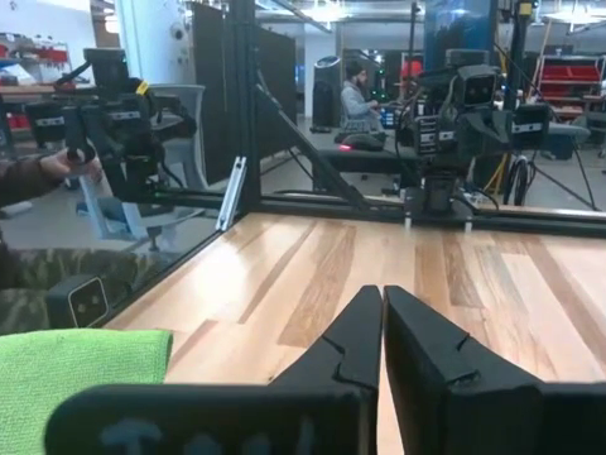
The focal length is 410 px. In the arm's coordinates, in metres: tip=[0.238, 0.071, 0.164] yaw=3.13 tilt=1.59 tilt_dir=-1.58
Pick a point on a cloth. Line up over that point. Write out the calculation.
Cloth: pixel (6, 377)
Going straight down, the gripper lands: below the image
Error right in the image ~ -0.206 m
Error up in the image ~ 0.105 m
Image right, in the arm's axes = (cos(yaw), sin(yaw)) = (cos(3.13), sin(3.13)) = (-1.000, 0.012)
Image up, in the arm's axes = (-sin(yaw), cos(yaw)) = (-0.012, -1.000)
Move = error right * image right + error up * image up = -0.206 * (-1.000, 0.012) + 0.105 * (-0.012, -1.000) = (0.205, -0.107) m
New position = tip + move = (0.238, 0.071) + (0.205, -0.107) = (0.443, -0.036) m
Distance to move = sqrt(0.205**2 + (-0.107)**2) = 0.231 m
Lined up to begin with (within 0.02 m)? 0.231 >= 0.02, so no
